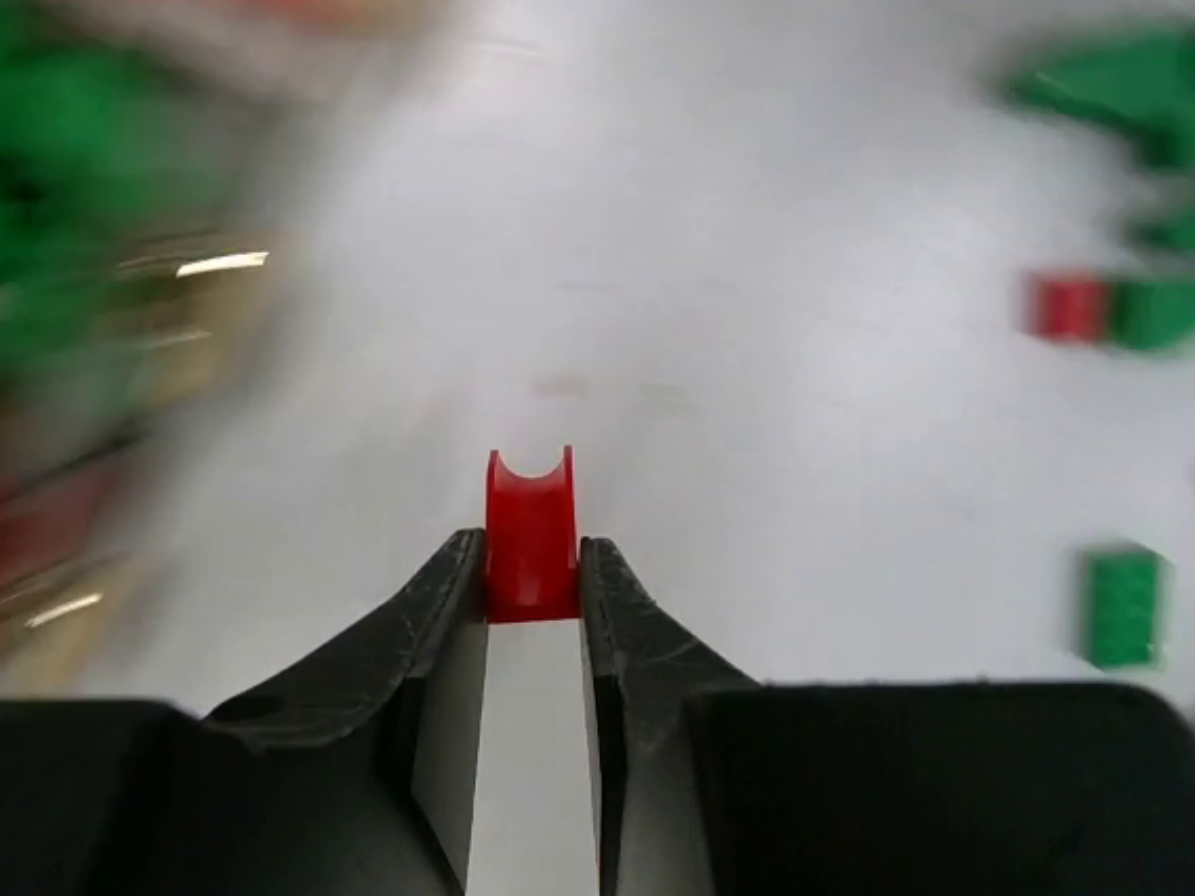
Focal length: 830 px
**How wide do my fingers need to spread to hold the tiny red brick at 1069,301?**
1.7 centimeters.

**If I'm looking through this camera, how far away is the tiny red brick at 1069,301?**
20.2 centimeters.

